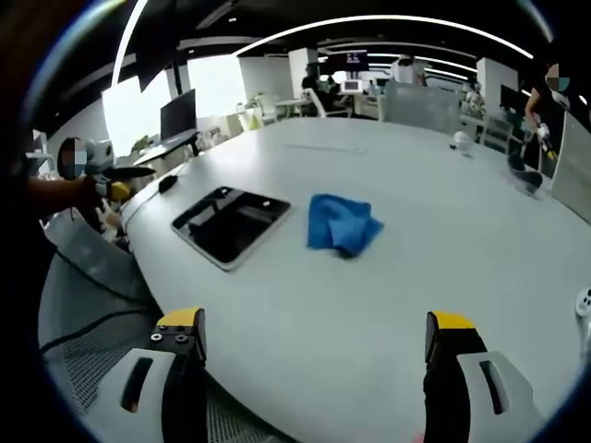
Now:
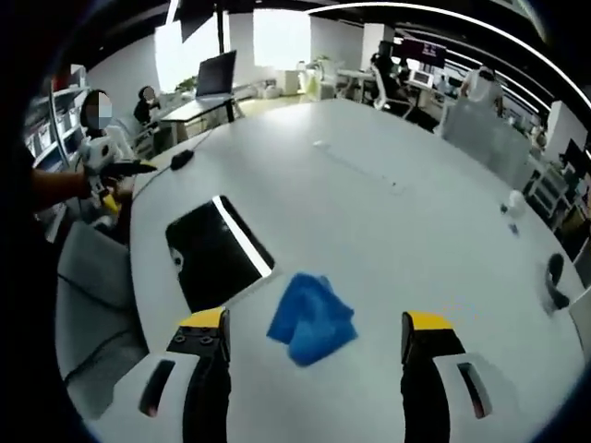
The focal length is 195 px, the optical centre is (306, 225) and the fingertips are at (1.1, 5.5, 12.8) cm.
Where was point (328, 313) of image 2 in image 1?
[351, 212]
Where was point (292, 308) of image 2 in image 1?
[321, 216]
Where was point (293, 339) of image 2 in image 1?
[333, 233]
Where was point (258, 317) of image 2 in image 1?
[291, 240]
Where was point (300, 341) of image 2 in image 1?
[340, 233]
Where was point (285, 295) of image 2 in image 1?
[311, 210]
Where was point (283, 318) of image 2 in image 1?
[316, 226]
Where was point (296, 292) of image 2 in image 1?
[319, 205]
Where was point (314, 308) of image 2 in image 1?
[338, 211]
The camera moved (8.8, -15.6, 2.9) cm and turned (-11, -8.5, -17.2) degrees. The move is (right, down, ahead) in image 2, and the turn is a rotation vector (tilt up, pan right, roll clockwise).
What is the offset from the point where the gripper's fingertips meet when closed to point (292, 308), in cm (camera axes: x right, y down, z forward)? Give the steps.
Match in image 1: (321, 216)
Lens distortion: small
With the camera's turn undone = (321, 216) rotated by (11, 8.5, 17.2) degrees = (359, 187)
Shift in y = 187 - 308 = -121 px
Pixels from centre = 187 - 225 = -38 px
Depth = (focal length * move down - pixels from centre * move ahead) / shift = (195 * (-15.6) - (-38) * 2.9) / (-121) = (-3042 - (-110.2)) / (-121) = -2931.8 / (-121) = 24.2 cm
Right of the camera ~ -1.9 cm
Down from the camera ~ 11.0 cm
Offset = (right, down, depth) - fingertips = (-1.9, 11.0, 24.2) - (1.1, 5.5, 12.8) = (-3.0, 5.5, 11.4) cm
Between the fingers? no
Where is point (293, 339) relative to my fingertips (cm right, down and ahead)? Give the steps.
Match in image 1: (333, 233)
Lens distortion: too large to triangulate
Estimated depth ~ 21.0 cm
Right of the camera ~ -1.6 cm
Down from the camera ~ 13.9 cm
Offset = (right, down, depth) - fingertips = (-1.6, 13.9, 21.0) - (1.1, 5.5, 12.8) = (-2.7, 8.4, 8.2) cm
Between the fingers? no
